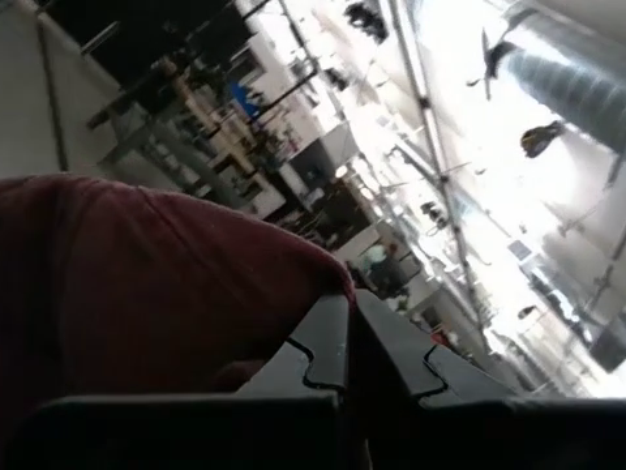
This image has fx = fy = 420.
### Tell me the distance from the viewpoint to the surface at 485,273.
approx. 490 centimetres

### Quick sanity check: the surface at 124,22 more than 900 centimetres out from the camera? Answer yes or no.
no

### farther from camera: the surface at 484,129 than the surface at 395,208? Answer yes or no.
no

